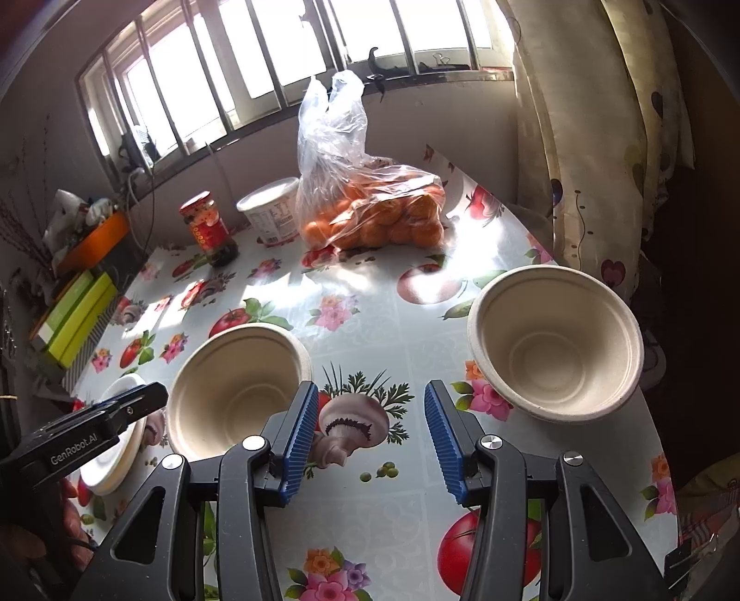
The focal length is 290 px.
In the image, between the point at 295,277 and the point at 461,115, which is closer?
the point at 295,277

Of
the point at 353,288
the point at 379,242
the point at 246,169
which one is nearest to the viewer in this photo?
the point at 353,288

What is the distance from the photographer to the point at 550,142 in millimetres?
288

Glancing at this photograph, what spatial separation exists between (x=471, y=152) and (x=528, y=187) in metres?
0.148

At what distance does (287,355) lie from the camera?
8.48 inches

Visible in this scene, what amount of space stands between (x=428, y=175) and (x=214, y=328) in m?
0.350

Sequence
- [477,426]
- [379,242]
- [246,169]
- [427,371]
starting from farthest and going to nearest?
[246,169] → [379,242] → [427,371] → [477,426]

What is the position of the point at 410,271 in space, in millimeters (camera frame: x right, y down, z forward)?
(47, -49, 318)

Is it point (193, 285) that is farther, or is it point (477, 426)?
point (193, 285)

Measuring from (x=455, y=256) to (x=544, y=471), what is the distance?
0.284 m

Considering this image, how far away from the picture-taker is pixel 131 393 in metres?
0.136

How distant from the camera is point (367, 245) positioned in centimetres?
36.8

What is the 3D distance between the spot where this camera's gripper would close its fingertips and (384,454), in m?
0.081

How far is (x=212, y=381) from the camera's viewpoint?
234mm

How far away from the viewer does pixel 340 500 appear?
0.163 meters

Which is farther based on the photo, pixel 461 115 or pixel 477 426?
pixel 461 115

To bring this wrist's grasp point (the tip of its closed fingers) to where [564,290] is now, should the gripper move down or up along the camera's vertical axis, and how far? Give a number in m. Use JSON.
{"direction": "up", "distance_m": 0.056}

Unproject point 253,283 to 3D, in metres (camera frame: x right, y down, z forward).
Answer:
(-0.170, -0.047, 0.393)

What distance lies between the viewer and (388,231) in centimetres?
35.0

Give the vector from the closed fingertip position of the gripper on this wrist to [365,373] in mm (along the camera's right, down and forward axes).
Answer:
(-4, 12, 106)

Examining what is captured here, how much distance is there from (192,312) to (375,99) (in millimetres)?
526

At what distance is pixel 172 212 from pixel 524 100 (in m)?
0.864

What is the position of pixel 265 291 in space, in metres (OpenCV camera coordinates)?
(-0.140, -0.032, 0.366)

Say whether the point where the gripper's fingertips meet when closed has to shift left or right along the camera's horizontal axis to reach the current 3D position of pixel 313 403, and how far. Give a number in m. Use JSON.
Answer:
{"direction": "left", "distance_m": 0.024}

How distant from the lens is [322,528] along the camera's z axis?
0.150 meters

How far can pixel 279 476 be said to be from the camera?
68mm

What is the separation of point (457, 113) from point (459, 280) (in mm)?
431
